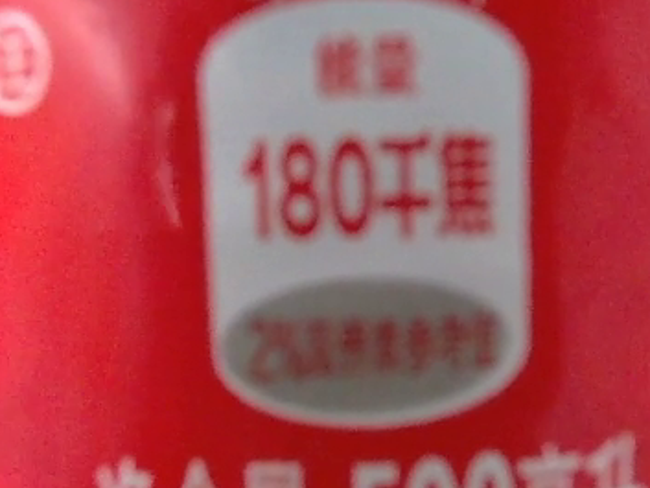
Input: Range to the red-labelled bottle at pixel (352, 271) in centimetres? Round it. Write numbers in words.
Output: five centimetres
Input: distance from the red-labelled bottle at pixel (352, 271) to the surface at (301, 139) in centimetres? Round it. Write numbers in words.
Output: one centimetre
Input: Is the camera more than 10 centimetres away from the surface at (385, 363)?
Output: no
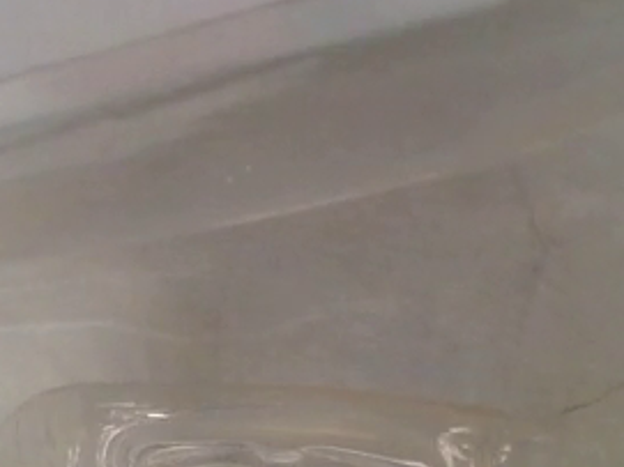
Input: Range to the surface at (300, 270) in centimetres? Round it. Write numbers in words.
Output: twelve centimetres
Input: distance from the surface at (475, 371) to the surface at (583, 258) in centimetres? Round it. Write numbers in words.
Output: two centimetres
Input: Is the camera more than 8 centimetres away from the surface at (113, 210)?
Output: yes
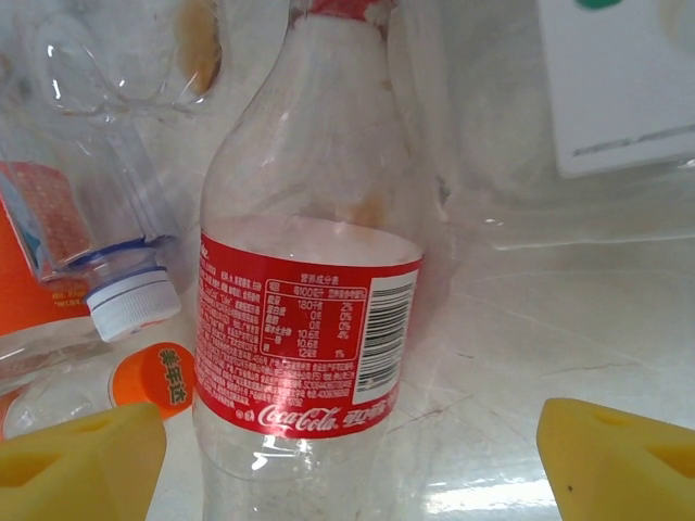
Input: Range to the white card at pixel (620, 81) in centimetres? Round it. Write numbers in words.
Output: seven centimetres
Input: distance from the white card at pixel (620, 81) to the red-labelled bottle at pixel (310, 325) in centimetres? Round it. Write numbers in words.
Output: seven centimetres
Input: Is the camera more than 7 centimetres away from the red-labelled bottle at pixel (310, 325)?
Output: yes
